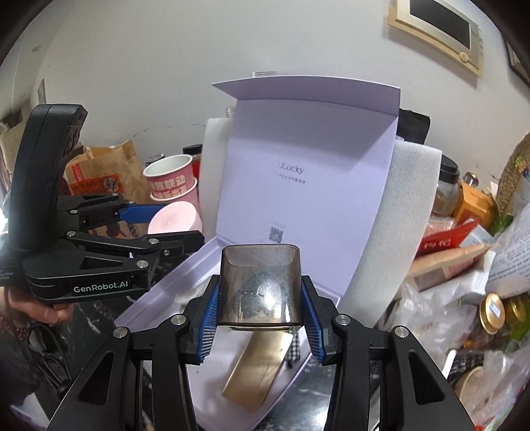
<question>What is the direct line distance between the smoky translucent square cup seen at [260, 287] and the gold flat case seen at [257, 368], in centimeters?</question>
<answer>Around 14.3 centimeters</answer>
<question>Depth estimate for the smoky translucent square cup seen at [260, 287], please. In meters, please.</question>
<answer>Around 0.103 meters</answer>
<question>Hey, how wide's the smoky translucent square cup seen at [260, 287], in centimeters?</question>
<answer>Around 4.4 centimeters</answer>
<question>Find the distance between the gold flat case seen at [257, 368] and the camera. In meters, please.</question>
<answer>Around 0.181 meters</answer>
